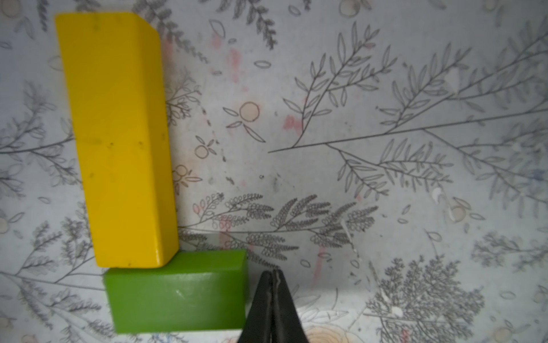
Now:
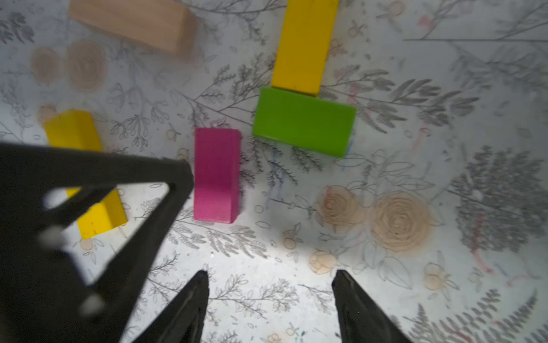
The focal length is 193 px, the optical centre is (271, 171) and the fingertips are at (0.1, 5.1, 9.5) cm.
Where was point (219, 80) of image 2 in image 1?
[40, 244]
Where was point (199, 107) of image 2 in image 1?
[26, 283]
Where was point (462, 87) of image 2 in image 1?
[355, 198]
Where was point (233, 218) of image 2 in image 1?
out of view
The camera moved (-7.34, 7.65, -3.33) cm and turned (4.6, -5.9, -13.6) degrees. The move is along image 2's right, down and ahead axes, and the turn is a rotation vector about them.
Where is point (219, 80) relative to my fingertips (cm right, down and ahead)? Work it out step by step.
Same point in image 1: (40, 244)
Lens distortion: small
Corrected for the turn = (40, 244) rotated by (-4.6, 5.9, 13.6) degrees = (68, 203)
Disparity in x = 68 - 219 = -151 px
Pixels from centre = 68 - 271 = -203 px
Depth = (focal length * move right - pixels from centre * move ahead) / disparity = (193 * (-7.34) - (-203) * (-3.33)) / (-151) = (-1416.62 - 675.99) / (-151) = -2092.61 / (-151) = 13.9 cm
Right of the camera ~ -3.8 cm
Down from the camera ~ -6.1 cm
From the fingertips = (right, down, depth) - fingertips = (-3.8, -6.1, 13.9) - (0.1, 5.1, 9.5) = (-3.9, -11.2, 4.4) cm
Between the fingers? no
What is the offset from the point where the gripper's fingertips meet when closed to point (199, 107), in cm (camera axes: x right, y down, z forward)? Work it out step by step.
Same point in image 1: (26, 283)
Lens distortion: small
Corrected for the turn = (26, 283) rotated by (-4.6, 5.9, 13.6) degrees = (46, 235)
Disparity in x = 46 - 199 = -153 px
Pixels from centre = 46 - 271 = -225 px
Depth = (focal length * move right - pixels from centre * move ahead) / disparity = (193 * (-7.34) - (-225) * (-3.33)) / (-153) = (-1416.62 - 749.25) / (-153) = -2165.87 / (-153) = 14.2 cm
Right of the camera ~ -5.3 cm
Down from the camera ~ -4.4 cm
From the fingertips = (right, down, depth) - fingertips = (-5.3, -4.4, 14.2) - (0.1, 5.1, 9.5) = (-5.4, -9.5, 4.7) cm
Between the fingers? no
